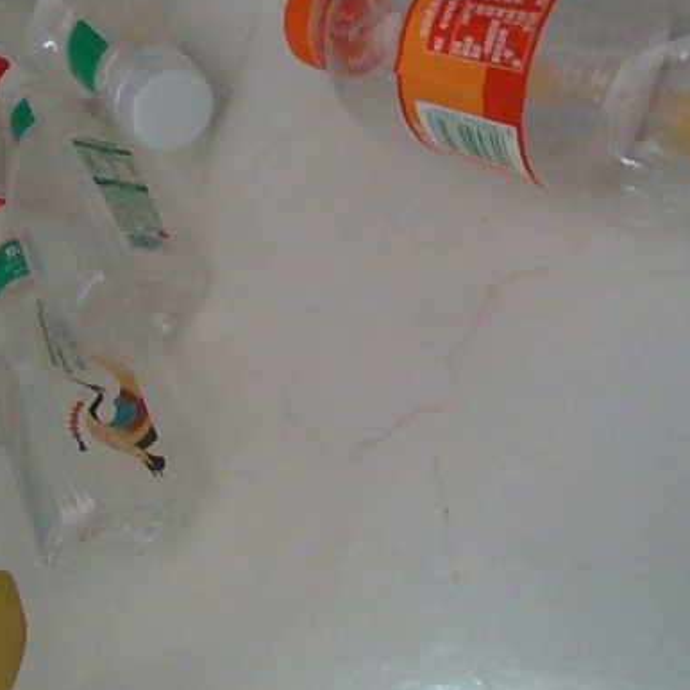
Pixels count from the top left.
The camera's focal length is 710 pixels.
Input: If you scanned the image starting at its right edge, which would you reach last, the orange cap @ 304,11 or the barcode label @ 476,136?
Output: the orange cap
Input: Counting the orange cap @ 304,11 and the barcode label @ 476,136, how many lie further right in the image than the barcode label @ 476,136: none or one?
Output: none
Input: Trimming the picture strip by strip from its top, does the barcode label @ 476,136 survive longer than the orange cap @ 304,11?
Output: yes
